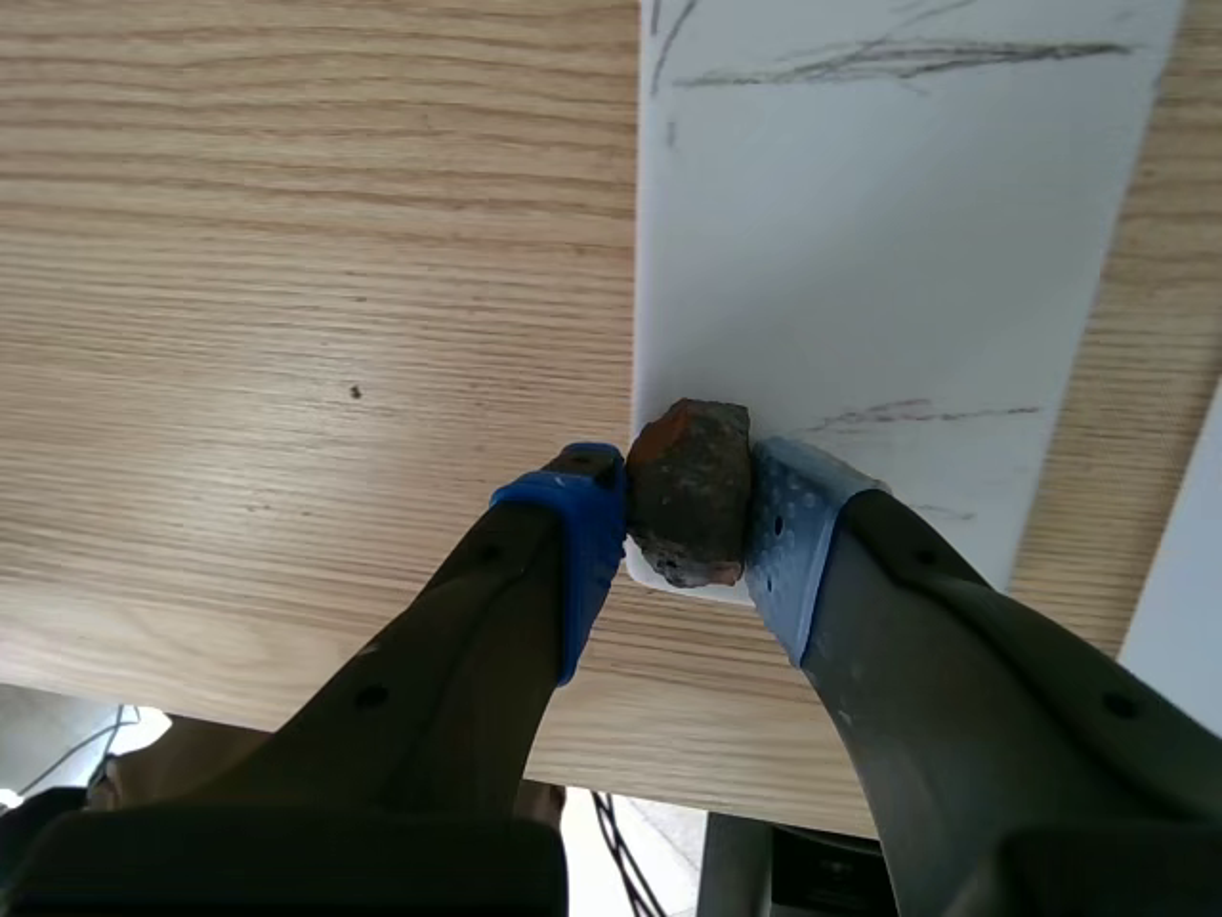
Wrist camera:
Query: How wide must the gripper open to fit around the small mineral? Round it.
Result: About 2 cm.
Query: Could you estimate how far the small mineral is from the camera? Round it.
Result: About 12 cm.
